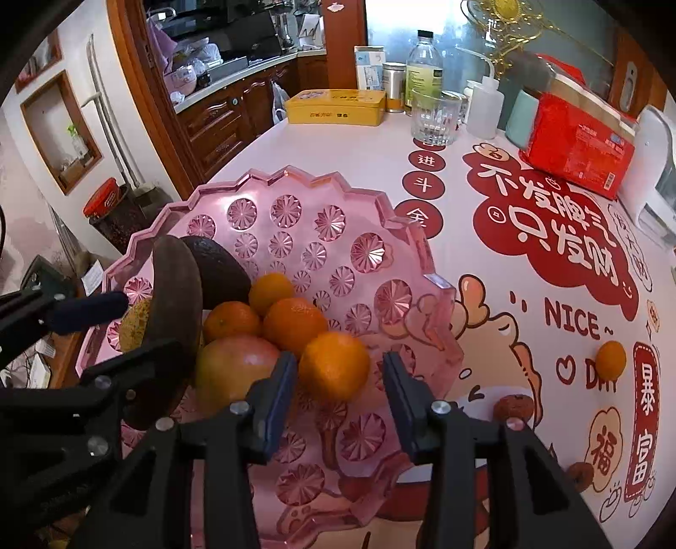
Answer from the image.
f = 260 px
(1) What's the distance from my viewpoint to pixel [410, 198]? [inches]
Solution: 10.9 in
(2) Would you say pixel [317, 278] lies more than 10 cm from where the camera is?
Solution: yes
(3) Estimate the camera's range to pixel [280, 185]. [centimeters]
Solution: 20.7 cm
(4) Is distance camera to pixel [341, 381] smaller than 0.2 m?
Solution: yes
